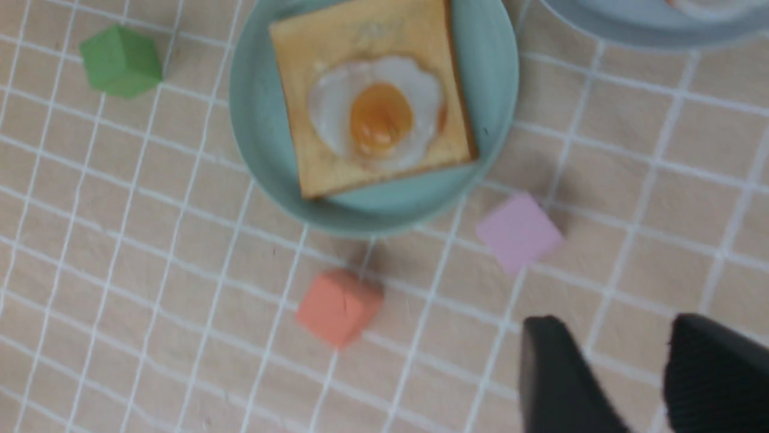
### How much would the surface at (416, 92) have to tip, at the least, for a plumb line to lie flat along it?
approx. 85 deg

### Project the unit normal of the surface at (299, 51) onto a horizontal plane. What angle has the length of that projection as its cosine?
approx. 89 deg

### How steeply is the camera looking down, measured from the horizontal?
approx. 71 deg

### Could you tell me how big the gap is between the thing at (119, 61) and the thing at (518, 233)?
approx. 25.5 cm

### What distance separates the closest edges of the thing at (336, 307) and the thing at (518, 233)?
approx. 7.7 cm

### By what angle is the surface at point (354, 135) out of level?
approx. 24 deg

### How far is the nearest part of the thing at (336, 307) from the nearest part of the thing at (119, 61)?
approx. 19.1 cm

